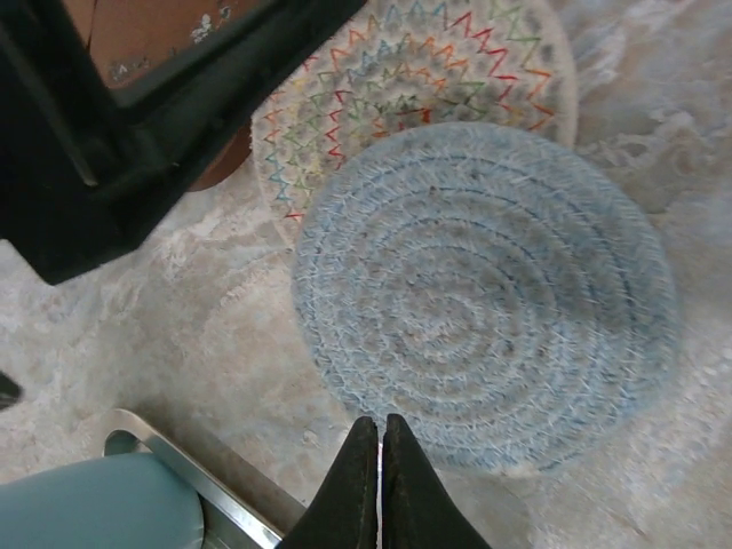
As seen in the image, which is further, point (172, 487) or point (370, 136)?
point (172, 487)

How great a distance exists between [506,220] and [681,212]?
0.132ft

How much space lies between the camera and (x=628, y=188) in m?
0.112

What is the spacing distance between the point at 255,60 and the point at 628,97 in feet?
0.294

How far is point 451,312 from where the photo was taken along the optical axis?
0.134m

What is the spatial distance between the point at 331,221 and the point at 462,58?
0.061 m

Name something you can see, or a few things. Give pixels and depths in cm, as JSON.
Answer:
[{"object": "blue woven coaster", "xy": [480, 299], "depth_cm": 12.8}]

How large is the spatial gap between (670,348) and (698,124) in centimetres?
5.3

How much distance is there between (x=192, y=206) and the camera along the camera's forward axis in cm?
19.7

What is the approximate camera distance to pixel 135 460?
0.694 ft

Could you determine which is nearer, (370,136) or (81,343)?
(370,136)

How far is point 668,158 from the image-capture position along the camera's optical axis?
0.107 meters

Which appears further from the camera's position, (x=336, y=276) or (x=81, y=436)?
(x=81, y=436)

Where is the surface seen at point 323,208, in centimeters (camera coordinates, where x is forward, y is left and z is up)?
(14.6, 1.5, 2.2)

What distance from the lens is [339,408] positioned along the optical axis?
168mm

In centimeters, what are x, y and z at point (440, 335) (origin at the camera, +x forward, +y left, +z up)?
(13.9, -2.2, -1.9)

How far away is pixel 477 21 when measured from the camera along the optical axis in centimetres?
12.0

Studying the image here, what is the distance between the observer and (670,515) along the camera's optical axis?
0.379 feet
